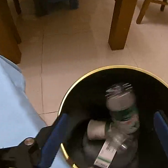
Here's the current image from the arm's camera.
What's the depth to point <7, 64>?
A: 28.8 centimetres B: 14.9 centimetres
A
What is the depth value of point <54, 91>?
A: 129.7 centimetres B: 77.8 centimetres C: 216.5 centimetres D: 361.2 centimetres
B
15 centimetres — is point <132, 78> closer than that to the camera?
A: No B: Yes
A
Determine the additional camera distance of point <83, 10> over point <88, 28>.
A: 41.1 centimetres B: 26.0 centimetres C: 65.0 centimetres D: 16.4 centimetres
D
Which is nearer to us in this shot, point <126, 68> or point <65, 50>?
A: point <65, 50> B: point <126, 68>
B
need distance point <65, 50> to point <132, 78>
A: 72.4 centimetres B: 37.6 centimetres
A
